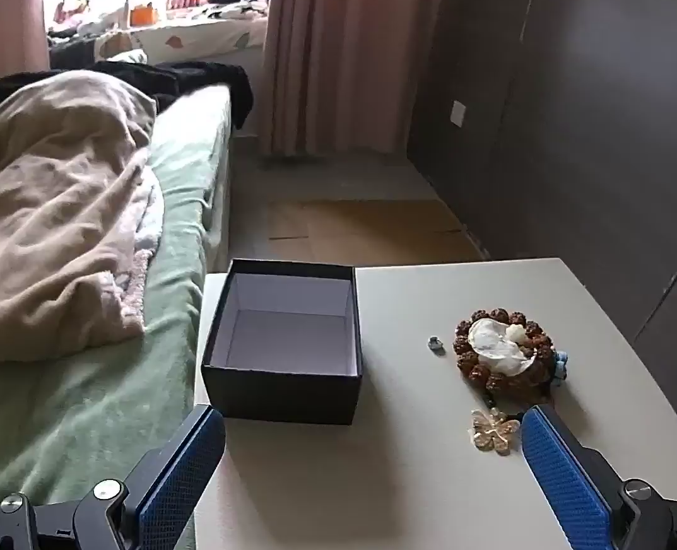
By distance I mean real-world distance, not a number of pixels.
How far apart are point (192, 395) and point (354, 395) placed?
0.146 metres

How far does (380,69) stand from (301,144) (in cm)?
46.4

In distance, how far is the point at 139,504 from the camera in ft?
0.209

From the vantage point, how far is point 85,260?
0.330m

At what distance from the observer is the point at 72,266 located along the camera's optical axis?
12.35 inches

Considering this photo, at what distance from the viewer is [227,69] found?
3.599ft

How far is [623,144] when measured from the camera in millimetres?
634

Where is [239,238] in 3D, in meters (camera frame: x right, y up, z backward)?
(-0.314, 0.116, -1.201)

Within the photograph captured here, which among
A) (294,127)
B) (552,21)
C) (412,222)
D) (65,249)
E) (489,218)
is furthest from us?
(294,127)

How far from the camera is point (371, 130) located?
5.401ft

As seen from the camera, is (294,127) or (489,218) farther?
(294,127)

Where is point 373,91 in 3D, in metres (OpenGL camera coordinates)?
(0.134, 0.785, -1.521)

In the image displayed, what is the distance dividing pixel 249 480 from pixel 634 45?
977mm

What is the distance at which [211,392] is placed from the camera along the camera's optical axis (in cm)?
24.0

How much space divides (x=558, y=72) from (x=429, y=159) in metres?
0.800

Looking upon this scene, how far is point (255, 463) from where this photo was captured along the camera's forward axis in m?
0.236

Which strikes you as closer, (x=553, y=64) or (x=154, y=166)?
(x=154, y=166)

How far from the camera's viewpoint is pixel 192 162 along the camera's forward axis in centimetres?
62.9

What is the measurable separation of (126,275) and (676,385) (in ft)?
2.968

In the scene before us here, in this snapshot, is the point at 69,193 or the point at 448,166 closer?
the point at 69,193

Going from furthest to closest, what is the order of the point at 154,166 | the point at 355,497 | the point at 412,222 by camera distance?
the point at 412,222
the point at 154,166
the point at 355,497

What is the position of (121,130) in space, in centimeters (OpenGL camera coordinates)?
(-34.3, 22.9, -51.2)

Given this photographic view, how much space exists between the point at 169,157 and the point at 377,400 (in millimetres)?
570
